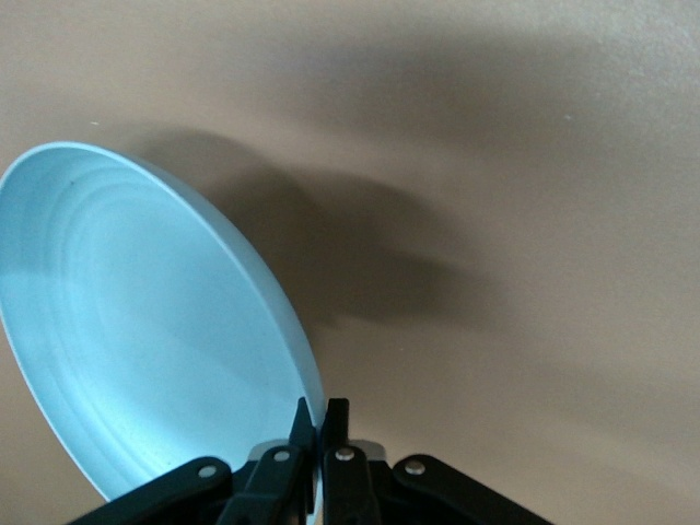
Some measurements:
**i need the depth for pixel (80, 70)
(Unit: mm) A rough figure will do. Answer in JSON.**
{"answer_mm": 234}

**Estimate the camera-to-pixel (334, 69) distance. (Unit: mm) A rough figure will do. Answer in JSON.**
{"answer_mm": 185}

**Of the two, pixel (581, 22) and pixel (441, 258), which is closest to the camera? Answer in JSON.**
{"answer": "pixel (581, 22)"}

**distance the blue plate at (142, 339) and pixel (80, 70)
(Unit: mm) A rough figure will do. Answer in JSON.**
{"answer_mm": 157}

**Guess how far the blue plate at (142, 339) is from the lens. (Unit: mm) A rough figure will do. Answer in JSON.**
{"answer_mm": 203}

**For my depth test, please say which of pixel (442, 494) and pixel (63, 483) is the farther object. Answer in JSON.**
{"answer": "pixel (63, 483)"}

